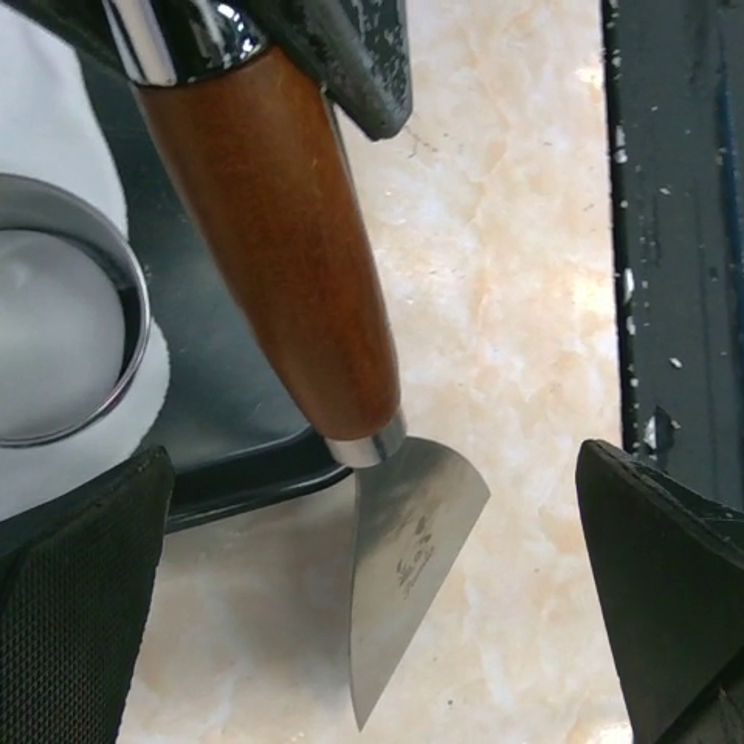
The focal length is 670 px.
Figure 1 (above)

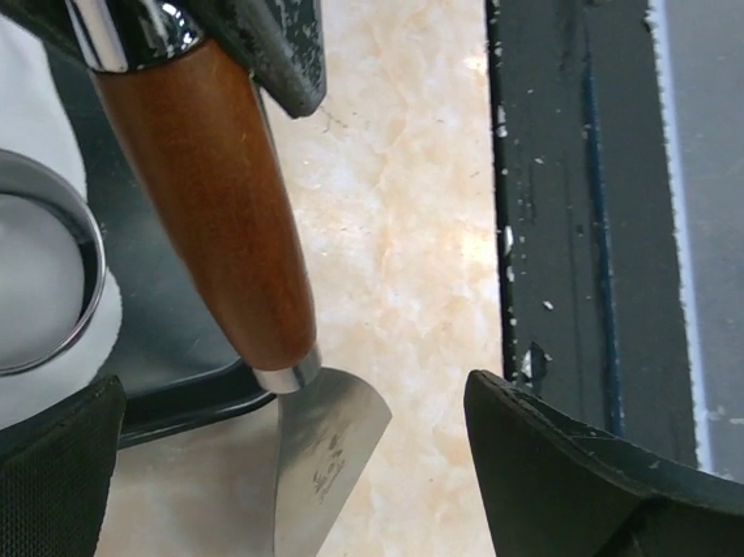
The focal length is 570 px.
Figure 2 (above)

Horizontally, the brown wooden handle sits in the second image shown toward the left.
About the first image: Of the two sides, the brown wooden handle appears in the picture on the left.
